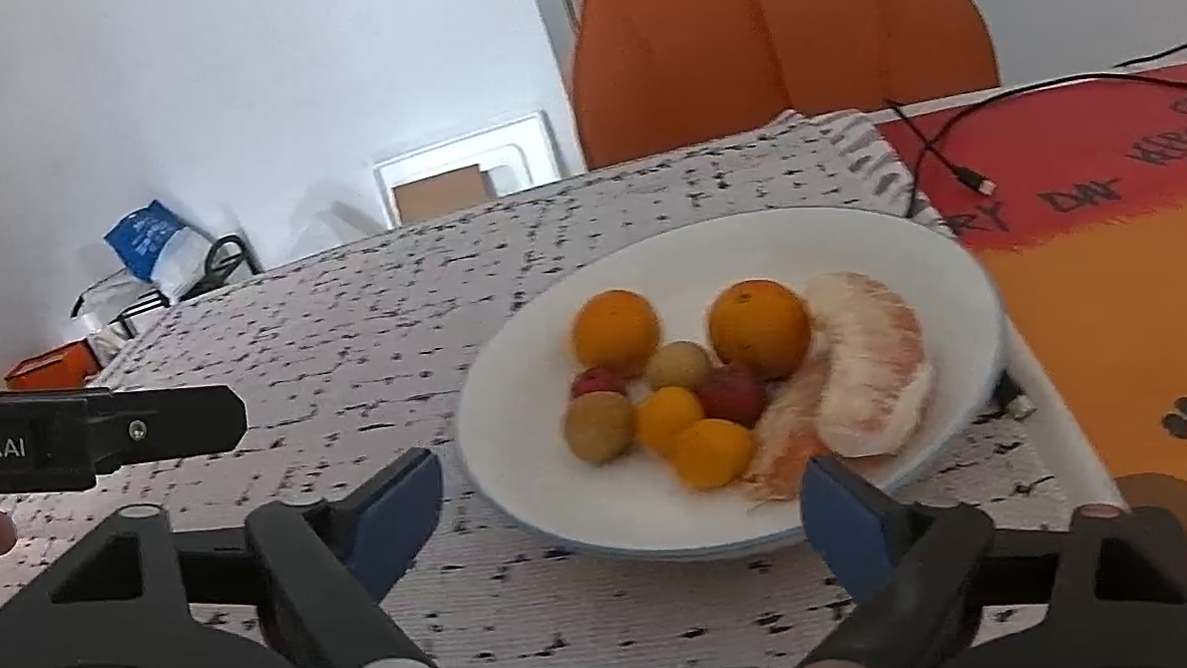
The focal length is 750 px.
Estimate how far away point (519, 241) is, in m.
0.518
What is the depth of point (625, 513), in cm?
25.1
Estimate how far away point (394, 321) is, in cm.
45.9
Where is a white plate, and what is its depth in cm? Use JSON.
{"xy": [627, 507], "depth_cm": 25.5}
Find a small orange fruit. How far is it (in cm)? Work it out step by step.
Position in the image: (760, 330)
Edges: (711, 306), (808, 345)
Size in the image = sqrt((808 - 711)^2 + (345 - 306)^2) = 105 px
True size: about 4.1 cm
Distance from the camera = focal length * true size / size in the image = 750 * 4.1 / 105 = 29.3 cm
